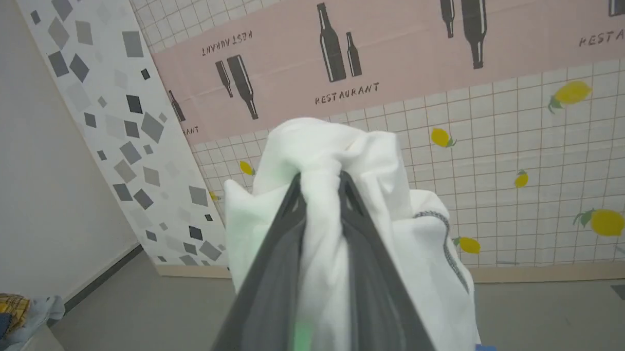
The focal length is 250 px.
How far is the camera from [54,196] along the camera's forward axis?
1.17m

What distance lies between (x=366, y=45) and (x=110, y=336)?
1410mm

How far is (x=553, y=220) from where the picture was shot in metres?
0.65

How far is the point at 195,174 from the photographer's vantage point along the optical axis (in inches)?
35.40

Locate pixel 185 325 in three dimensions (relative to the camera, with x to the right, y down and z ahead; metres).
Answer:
(-0.481, 0.571, 0.958)

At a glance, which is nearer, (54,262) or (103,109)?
(103,109)

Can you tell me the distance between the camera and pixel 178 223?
104.0 centimetres

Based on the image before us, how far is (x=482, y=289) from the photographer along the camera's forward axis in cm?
77.5

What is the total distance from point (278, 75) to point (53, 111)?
1285 millimetres

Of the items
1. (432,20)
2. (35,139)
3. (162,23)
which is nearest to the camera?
(432,20)

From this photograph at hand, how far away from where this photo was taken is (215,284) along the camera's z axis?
1.12m

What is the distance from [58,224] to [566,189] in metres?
1.98

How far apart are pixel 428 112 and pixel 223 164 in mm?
653

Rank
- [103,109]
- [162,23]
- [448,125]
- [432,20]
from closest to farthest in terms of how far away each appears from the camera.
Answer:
[432,20]
[448,125]
[162,23]
[103,109]

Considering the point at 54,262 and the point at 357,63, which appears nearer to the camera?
the point at 357,63

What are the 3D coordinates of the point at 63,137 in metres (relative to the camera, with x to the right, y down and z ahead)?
(-1.255, -0.189, 1.207)

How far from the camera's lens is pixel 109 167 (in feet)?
3.31

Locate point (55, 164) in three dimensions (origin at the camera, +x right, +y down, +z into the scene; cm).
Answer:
(-126.3, -5.2, 117.5)

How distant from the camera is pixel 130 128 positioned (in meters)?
0.89

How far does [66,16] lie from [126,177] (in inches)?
23.46

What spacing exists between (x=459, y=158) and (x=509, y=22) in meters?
0.32

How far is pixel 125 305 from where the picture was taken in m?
1.15

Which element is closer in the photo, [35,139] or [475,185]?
[475,185]
